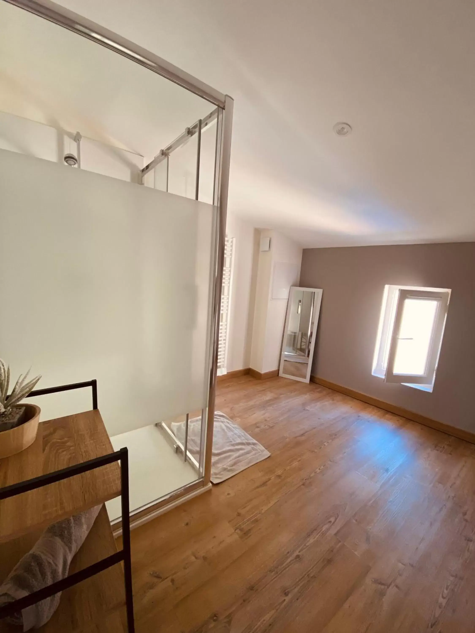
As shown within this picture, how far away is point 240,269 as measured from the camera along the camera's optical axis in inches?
139

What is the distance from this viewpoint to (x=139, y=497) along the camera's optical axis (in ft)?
5.35

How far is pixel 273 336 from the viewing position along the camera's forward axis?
3.81 meters

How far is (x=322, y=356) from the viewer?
3736 mm

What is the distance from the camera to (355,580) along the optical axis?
4.27ft

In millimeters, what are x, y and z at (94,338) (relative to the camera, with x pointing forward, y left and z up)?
(1213, 669, -105)

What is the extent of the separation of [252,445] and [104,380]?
4.91 feet

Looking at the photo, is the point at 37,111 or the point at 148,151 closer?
the point at 37,111

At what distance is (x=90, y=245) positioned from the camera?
44.8 inches

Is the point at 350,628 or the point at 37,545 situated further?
the point at 350,628

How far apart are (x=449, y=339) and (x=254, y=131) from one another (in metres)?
2.72

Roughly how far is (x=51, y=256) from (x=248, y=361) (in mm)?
3148

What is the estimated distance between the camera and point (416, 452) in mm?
2369

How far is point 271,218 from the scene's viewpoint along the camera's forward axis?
3111mm

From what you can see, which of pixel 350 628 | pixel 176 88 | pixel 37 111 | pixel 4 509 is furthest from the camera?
pixel 37 111

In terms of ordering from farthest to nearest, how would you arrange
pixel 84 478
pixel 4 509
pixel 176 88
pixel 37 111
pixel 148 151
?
1. pixel 148 151
2. pixel 37 111
3. pixel 176 88
4. pixel 84 478
5. pixel 4 509

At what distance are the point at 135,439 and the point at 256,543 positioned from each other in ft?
3.75

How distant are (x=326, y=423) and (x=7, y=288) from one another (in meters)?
2.80

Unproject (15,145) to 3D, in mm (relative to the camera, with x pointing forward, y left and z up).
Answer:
(1694, 1454, 1120)

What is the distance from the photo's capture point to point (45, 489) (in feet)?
2.35

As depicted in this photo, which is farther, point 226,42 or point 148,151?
point 148,151

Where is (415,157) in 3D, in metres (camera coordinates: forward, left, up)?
(1.51, -1.04, 0.93)

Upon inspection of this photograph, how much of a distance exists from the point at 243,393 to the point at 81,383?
2416 millimetres
